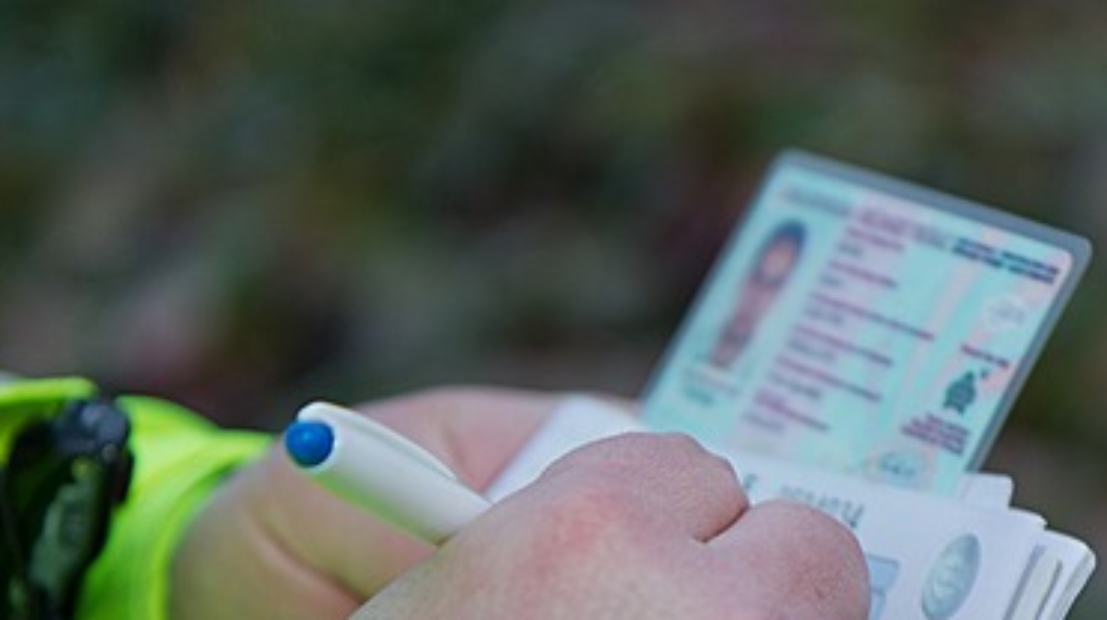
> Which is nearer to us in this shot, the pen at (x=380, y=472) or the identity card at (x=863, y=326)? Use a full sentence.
Between the pen at (x=380, y=472) and the identity card at (x=863, y=326), the lens is nearest to the pen.
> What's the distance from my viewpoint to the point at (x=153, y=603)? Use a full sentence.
By my estimate, the point at (x=153, y=603) is 77.6 centimeters from the camera.
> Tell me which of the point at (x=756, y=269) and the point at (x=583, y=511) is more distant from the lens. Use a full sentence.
Out of the point at (x=756, y=269) and the point at (x=583, y=511), the one further from the camera is the point at (x=756, y=269).
